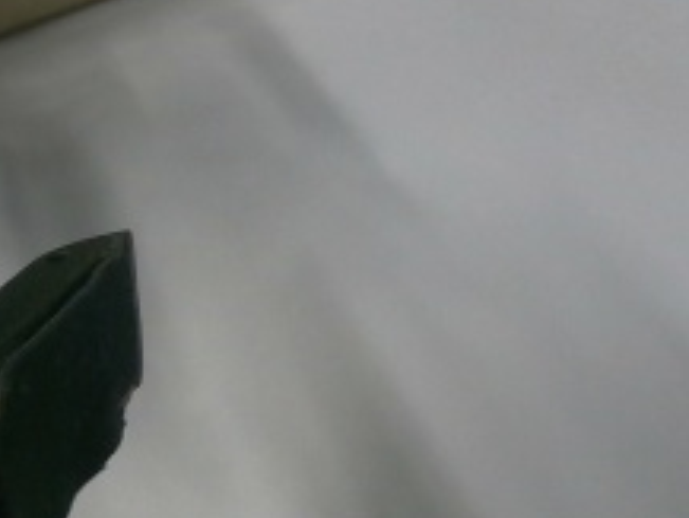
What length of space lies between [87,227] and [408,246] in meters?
0.115

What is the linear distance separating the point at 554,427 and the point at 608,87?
0.139 meters

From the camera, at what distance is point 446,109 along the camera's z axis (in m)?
0.260

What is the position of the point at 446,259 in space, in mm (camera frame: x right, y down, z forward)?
(32, 0, 218)

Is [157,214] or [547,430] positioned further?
[157,214]

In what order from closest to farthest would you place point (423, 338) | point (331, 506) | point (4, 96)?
point (331, 506), point (423, 338), point (4, 96)

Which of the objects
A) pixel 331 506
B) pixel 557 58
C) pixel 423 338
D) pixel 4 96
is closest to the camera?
pixel 331 506

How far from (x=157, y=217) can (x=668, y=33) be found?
0.212 m

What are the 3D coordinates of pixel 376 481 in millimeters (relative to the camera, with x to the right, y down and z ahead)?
(8, 57, 179)

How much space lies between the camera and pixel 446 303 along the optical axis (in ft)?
0.684

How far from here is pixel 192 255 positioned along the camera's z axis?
23.2 centimetres

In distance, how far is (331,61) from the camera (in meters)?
0.285

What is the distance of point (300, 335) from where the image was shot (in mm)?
209

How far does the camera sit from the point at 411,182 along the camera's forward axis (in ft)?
0.784

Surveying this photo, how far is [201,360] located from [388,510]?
7.1 cm

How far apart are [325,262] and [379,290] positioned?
0.84 inches

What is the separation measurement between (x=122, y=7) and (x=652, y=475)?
0.301m

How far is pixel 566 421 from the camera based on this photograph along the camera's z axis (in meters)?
0.181

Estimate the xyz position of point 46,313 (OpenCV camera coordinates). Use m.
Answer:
(-0.027, 0.005, 0.064)

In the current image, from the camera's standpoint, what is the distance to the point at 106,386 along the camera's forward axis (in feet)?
0.250

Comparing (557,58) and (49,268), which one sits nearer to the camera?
(49,268)

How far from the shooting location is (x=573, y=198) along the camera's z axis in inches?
8.90

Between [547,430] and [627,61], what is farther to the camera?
[627,61]
